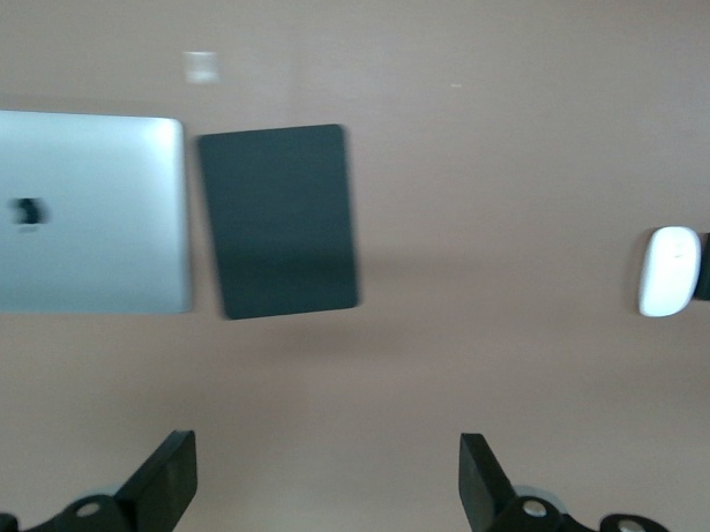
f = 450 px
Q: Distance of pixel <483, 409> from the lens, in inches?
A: 22.6 inches
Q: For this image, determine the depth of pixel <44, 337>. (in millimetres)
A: 508 millimetres
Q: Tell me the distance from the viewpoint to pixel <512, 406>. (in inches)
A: 22.7 inches
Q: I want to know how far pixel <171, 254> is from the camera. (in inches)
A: 19.3 inches
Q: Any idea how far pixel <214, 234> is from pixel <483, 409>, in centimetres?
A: 39.7 centimetres
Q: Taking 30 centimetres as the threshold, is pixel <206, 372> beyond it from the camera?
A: yes
